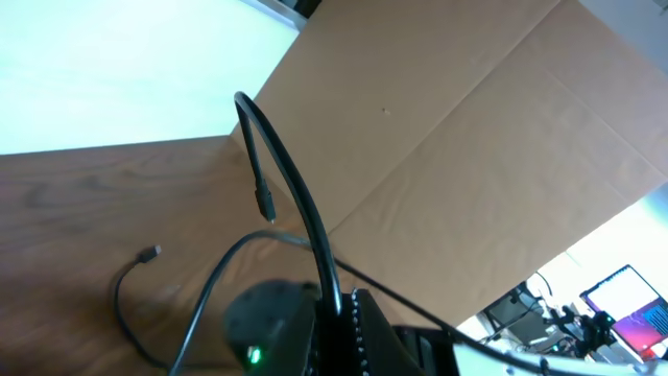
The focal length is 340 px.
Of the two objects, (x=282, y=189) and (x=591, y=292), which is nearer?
(x=282, y=189)

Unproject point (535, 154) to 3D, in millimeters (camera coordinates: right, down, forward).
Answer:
(438, -76, 740)

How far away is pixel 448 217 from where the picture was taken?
83.2 centimetres

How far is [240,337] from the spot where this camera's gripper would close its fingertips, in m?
0.139

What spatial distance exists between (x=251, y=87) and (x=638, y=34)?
955 millimetres

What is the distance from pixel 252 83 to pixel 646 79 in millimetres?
853

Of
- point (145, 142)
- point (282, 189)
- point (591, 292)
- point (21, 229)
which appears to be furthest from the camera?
point (591, 292)

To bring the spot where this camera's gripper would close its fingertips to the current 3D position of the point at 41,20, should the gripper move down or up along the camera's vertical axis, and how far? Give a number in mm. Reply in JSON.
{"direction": "up", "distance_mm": 236}

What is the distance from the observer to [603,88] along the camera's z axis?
0.674 metres

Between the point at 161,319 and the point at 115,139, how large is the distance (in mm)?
371

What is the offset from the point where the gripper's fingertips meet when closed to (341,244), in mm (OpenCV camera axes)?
(15, 123, 853)

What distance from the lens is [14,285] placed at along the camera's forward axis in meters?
0.391

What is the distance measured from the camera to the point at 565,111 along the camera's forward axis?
70.5cm

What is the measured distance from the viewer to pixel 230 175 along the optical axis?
852 mm

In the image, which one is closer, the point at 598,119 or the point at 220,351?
the point at 220,351

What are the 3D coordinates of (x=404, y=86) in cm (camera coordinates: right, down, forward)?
(16.1, -24.4, 80.6)

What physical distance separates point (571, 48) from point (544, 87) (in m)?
0.085

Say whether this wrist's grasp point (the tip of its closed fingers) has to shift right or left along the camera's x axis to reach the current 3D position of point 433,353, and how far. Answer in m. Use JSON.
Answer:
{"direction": "right", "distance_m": 0.072}

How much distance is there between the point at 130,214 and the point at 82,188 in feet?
0.265

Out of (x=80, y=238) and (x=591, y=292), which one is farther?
(x=591, y=292)

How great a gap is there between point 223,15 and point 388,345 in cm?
70.3

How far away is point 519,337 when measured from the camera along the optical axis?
8.432ft

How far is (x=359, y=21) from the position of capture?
2.666 ft

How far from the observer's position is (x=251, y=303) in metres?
0.233

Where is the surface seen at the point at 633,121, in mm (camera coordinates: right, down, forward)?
(590, -134, 668)

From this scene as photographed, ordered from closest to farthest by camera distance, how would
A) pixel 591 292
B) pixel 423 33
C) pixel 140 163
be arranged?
pixel 140 163, pixel 423 33, pixel 591 292

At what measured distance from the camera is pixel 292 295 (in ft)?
0.756
